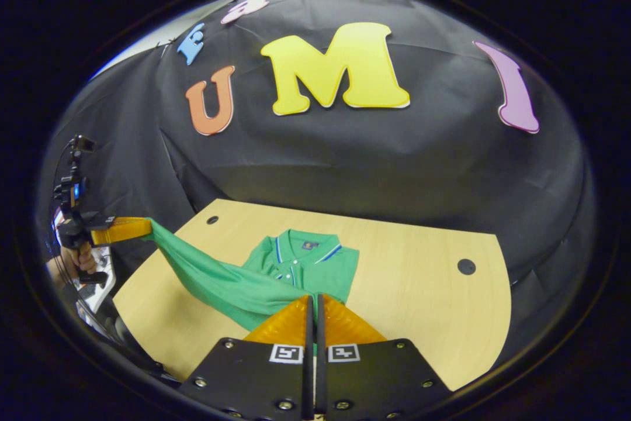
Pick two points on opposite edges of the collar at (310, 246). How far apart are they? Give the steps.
Physical size ~ 18.1 cm
Edge pixels: (274, 245), (340, 248)
Size in the image = sqrt((340 - 274)**2 + (248 - 245)**2) = 66 px
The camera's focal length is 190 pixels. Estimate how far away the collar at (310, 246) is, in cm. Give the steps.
Depth = focal length * physical size / size in the image = 190 * 18.1 / 66 = 52.1 cm
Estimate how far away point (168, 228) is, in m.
0.795
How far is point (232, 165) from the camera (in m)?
0.626
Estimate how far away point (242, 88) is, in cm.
41.5
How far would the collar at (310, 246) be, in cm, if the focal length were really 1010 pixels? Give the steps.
Depth = focal length * physical size / size in the image = 1010 * 18.1 / 66 = 277.0 cm
